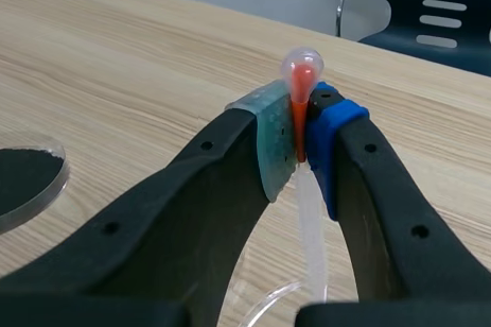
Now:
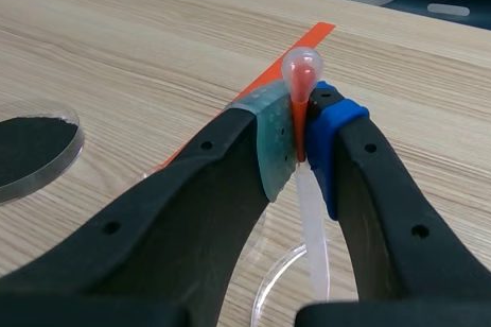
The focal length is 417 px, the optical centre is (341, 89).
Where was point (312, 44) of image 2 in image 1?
hidden
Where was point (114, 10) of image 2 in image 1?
[106, 39]
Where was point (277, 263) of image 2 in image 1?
[253, 308]
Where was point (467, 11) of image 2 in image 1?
[454, 43]
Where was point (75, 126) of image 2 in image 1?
[61, 160]
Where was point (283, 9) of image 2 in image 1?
[272, 43]
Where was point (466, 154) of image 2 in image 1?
[442, 199]
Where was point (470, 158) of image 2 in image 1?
[446, 203]
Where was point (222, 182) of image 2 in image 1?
on the gripper
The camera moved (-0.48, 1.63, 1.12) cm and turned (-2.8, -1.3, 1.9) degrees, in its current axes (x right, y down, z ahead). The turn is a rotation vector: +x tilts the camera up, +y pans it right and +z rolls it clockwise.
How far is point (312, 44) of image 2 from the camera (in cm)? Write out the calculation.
In image 1: hidden, so can't triangulate
Depth by eye ~ 39.5 cm
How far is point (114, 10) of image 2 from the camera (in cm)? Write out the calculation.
In image 1: (106, 39)
Lens distortion: small
Without the rotation = (106, 39) rotated by (2.8, 1.3, -1.9) degrees = (115, 27)
Shift in y = 27 - 10 = 17 px
Pixels from centre = 27 - 89 = -62 px
Depth = (focal length * move down - pixels from centre * move ahead) / shift = (417 * 1.63 - (-62) * 1.12) / 17 = (679.71 - (-69.44)) / 17 = 749.15 / 17 = 44.1 cm
